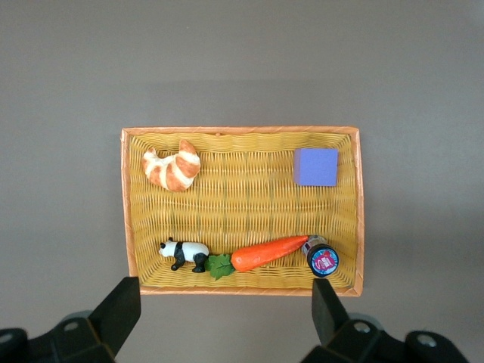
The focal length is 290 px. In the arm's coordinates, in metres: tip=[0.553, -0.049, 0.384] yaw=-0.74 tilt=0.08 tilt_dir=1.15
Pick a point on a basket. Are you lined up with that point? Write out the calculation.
Basket: pixel (244, 200)
Going straight down, the gripper lands at: (244, 215)
Gap right in the picture ≈ 0.001 m
Gap up in the picture ≈ 0.027 m
Picture right, in the arm's axes = (cos(yaw), sin(yaw)) = (cos(-0.74), sin(-0.74)) = (0.738, -0.674)
Picture up, in the arm's axes = (-sin(yaw), cos(yaw)) = (0.674, 0.738)
Move = gap right × picture right + gap up × picture up = 0.001 × (0.738, -0.674) + 0.027 × (0.674, 0.738) = (0.019, 0.019) m
Target = tip + move = (0.553, -0.049) + (0.019, 0.019) = (0.572, -0.030) m
Length of the move = √(0.019² + 0.019²) = 0.027 m
Lined up (within 0.02 m)? 0.027 ≥ 0.02, so no
